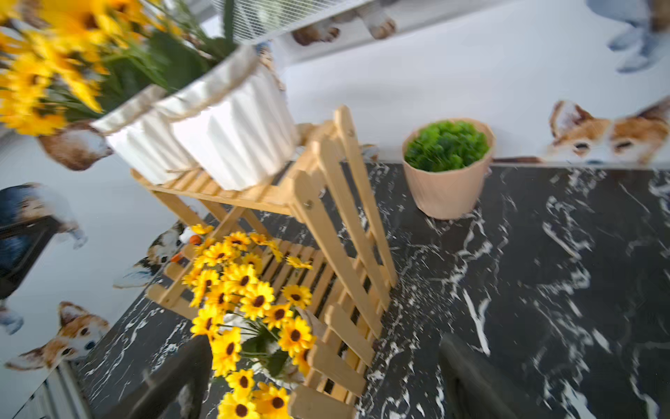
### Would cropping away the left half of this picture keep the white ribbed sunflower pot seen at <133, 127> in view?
no

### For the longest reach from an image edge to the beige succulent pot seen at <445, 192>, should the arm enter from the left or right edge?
left

